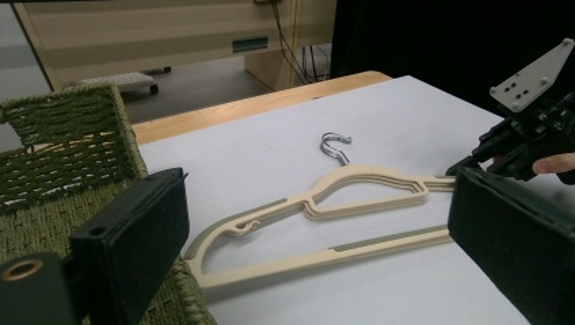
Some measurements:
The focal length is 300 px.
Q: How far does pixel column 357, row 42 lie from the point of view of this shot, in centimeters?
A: 146.5 cm
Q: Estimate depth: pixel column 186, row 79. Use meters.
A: 2.027 m
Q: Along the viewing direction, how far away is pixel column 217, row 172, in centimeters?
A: 38.3 cm
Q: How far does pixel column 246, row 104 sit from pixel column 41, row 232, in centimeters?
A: 37.8 cm
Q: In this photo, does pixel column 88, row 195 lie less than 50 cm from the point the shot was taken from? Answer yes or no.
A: yes
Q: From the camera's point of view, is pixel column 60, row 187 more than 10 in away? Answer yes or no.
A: yes
